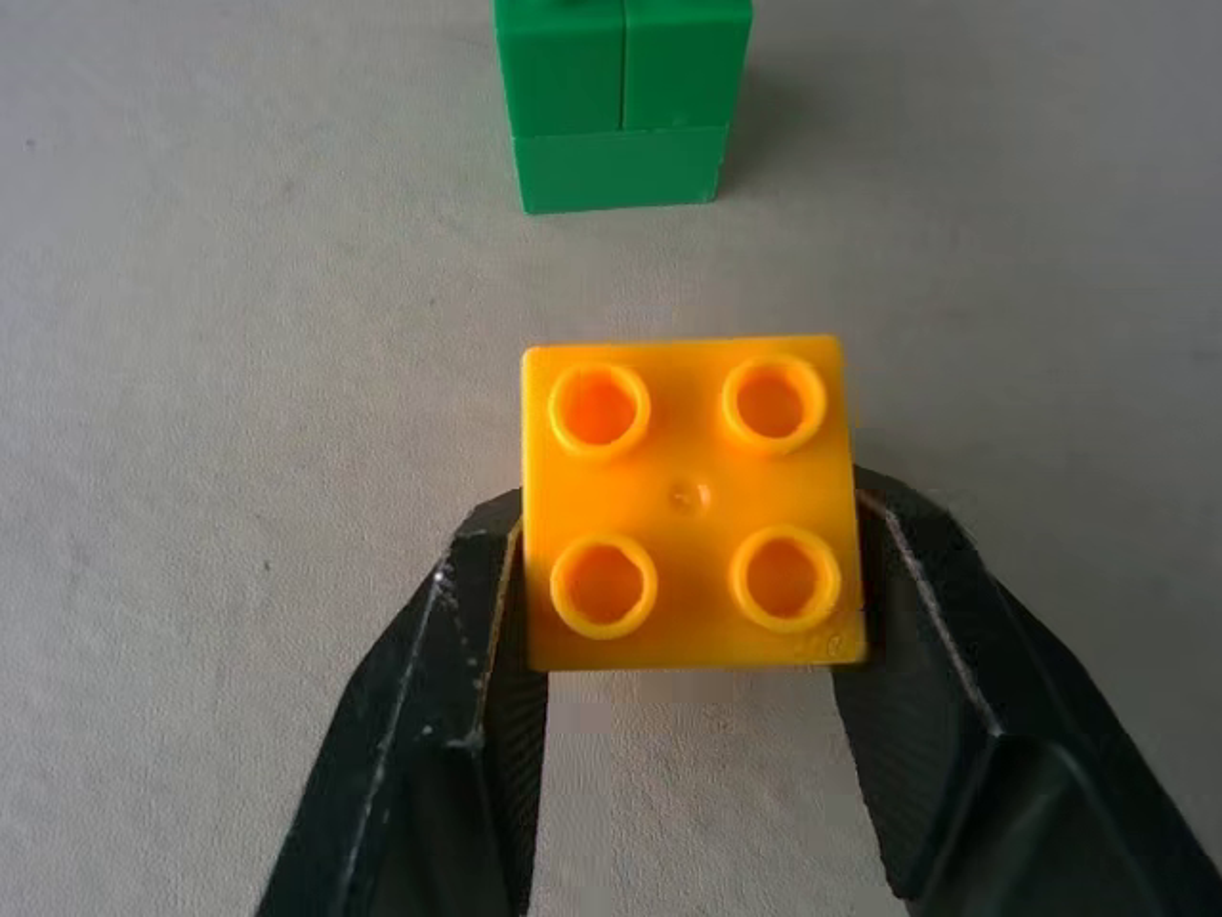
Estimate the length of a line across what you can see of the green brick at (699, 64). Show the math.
Physical size ≈ 1.5 cm
Edge pixels: (625, 64), (741, 64)
Size in the image = 741 - 625 = 116 px
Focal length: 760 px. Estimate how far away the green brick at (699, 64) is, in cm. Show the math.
Distance from the camera = focal length × physical size / size in the image = 760 × 1.5 / 116 = 9.8 cm
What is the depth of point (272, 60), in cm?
12.5
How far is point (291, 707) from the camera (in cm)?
9.4
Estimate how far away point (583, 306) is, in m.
0.107
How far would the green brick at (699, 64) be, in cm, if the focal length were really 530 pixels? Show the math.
Distance from the camera = focal length × physical size / size in the image = 530 × 1.5 / 116 = 6.9 cm
